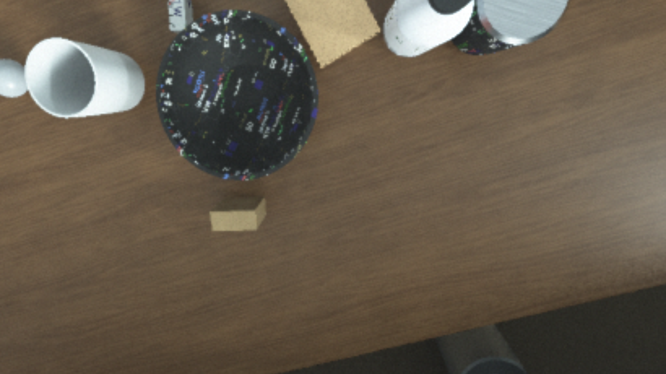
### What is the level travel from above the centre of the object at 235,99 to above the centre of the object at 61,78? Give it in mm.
159

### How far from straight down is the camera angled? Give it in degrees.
12

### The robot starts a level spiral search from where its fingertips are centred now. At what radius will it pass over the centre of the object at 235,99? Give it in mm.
129

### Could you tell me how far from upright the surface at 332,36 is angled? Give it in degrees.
90

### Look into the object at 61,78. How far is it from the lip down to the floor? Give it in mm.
103

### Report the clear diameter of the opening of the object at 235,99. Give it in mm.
159

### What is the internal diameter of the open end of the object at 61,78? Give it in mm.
68

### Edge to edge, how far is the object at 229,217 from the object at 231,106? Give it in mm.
34

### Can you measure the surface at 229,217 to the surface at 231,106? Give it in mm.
133

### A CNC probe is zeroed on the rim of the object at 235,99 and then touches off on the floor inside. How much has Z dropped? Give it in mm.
62

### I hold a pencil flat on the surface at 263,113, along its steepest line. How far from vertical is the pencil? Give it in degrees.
90

